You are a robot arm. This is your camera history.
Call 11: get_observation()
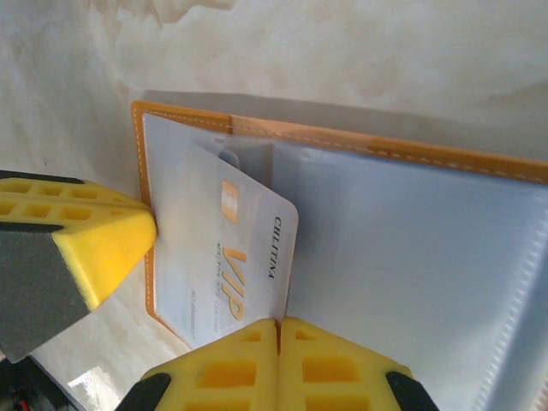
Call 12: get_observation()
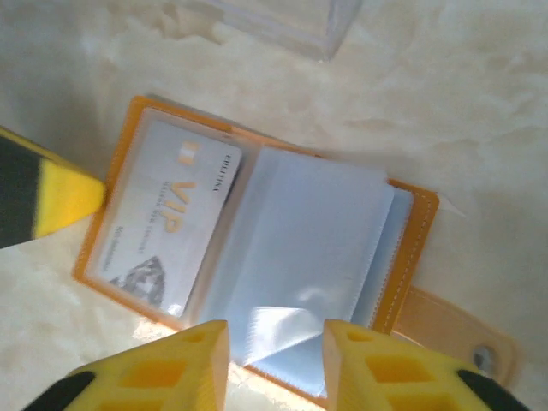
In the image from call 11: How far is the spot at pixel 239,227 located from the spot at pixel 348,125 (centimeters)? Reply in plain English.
Roughly 4.5 cm.
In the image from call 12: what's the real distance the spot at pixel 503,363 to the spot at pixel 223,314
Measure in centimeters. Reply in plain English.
I get 11.7 cm.
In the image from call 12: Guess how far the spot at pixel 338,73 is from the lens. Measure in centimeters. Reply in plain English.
Close to 16.2 cm.
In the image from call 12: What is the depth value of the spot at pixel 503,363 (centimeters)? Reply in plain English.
The camera is 13.4 cm from the spot at pixel 503,363.
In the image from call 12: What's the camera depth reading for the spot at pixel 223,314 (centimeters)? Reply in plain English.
Approximately 15.1 cm.
